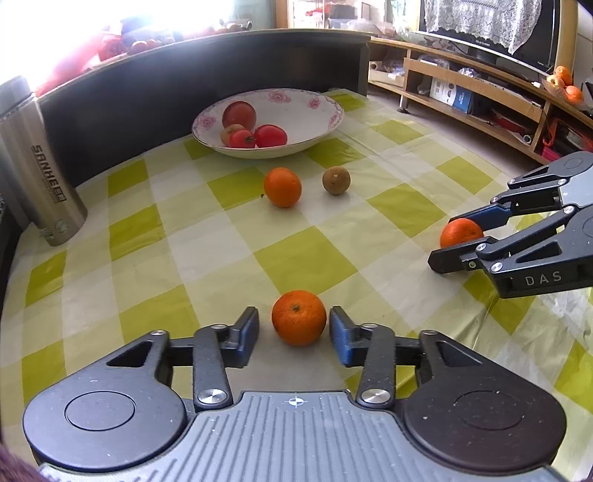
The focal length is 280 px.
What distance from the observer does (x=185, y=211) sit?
0.790ft

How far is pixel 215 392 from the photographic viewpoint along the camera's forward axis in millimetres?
64

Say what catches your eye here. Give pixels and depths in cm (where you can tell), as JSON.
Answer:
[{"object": "dark curved board", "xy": [222, 63], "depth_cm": 30.5}, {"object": "orange", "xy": [298, 319], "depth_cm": 13.7}, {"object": "wooden TV stand", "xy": [481, 86], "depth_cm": 79.6}, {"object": "steel flask", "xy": [44, 166]}, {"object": "green-checked tablecloth", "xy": [304, 259], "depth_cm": 20.2}, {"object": "brown round fruit", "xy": [336, 180], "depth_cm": 23.6}]

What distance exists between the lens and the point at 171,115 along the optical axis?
0.32 metres

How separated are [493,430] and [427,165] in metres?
0.30

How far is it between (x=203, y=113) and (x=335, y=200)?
8.61 inches

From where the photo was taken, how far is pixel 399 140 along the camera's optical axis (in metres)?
0.32

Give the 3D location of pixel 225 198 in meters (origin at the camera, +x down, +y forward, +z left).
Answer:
(-0.049, 0.252, 0.066)

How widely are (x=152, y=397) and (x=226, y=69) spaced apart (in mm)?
391

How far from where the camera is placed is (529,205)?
0.15 metres

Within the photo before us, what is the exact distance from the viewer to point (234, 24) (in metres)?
0.57

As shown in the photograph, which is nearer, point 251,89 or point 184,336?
point 184,336

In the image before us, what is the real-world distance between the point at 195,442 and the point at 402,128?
0.40 meters

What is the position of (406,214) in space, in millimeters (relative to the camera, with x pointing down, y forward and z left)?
(-32, 229, -98)

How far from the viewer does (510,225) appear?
212 millimetres

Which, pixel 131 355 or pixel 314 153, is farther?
pixel 314 153

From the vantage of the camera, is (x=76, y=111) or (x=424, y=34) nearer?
(x=76, y=111)

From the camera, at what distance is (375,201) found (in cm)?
24.1
